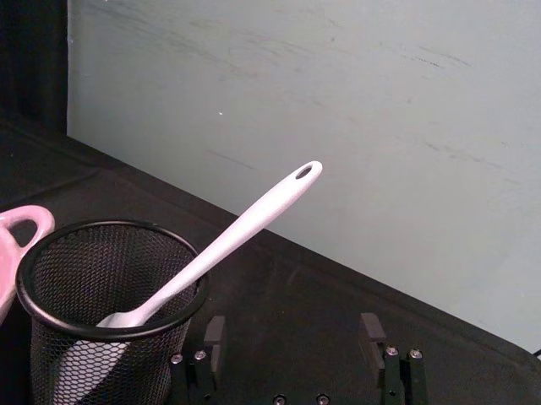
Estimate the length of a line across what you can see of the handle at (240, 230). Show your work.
Actual size ~ 13.0 cm
Edges: (137, 316), (321, 164)
Apparent size = sqrt((321 - 137)**2 + (316 - 164)**2) = 239 px
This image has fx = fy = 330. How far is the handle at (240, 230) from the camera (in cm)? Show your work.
Depth = focal length * actual size / apparent size = 330 * 13.0 / 239 = 17.9 cm
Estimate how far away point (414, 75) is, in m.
0.597
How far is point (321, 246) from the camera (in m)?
0.784
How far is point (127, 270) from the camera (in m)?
0.211
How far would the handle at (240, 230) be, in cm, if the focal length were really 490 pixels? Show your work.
Depth = focal length * actual size / apparent size = 490 * 13.0 / 239 = 26.7 cm
